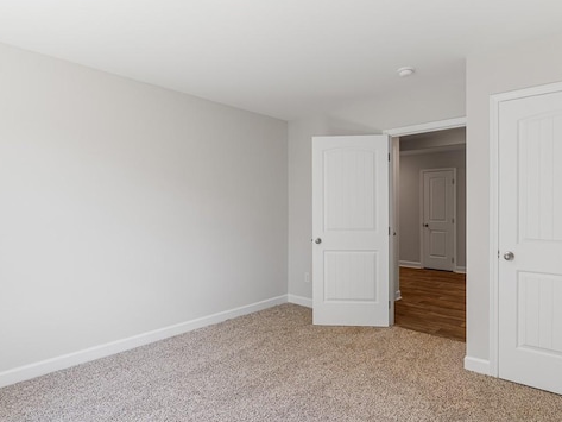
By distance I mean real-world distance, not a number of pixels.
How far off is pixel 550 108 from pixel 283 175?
2980 millimetres

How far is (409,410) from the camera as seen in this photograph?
2.17 m

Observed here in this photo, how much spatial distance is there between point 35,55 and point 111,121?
658 mm

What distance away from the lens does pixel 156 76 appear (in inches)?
130

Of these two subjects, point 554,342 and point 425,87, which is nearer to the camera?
point 554,342

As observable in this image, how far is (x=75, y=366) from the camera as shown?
2991mm

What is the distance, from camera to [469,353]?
2.71 metres

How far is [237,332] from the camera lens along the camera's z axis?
3665mm

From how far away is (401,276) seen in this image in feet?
21.5

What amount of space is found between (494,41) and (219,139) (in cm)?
267

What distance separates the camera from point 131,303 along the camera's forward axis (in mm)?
3371

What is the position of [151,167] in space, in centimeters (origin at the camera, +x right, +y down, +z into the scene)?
(-117, -40, 350)

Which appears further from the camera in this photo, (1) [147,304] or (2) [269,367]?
(1) [147,304]

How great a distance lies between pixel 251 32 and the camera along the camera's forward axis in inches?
96.8

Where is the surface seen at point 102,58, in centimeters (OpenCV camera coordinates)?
(-134, -116, 294)

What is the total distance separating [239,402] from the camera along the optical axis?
7.72 ft

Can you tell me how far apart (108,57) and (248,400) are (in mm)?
2644

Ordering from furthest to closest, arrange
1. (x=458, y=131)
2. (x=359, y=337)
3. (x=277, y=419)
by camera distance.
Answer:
(x=458, y=131) > (x=359, y=337) > (x=277, y=419)

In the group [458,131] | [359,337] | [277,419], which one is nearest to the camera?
[277,419]

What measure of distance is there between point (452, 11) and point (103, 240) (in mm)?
3032

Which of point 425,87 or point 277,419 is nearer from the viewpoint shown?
point 277,419

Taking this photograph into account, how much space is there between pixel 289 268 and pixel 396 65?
277 centimetres

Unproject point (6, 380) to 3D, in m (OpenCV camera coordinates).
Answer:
(-1.88, 1.17, 2.71)
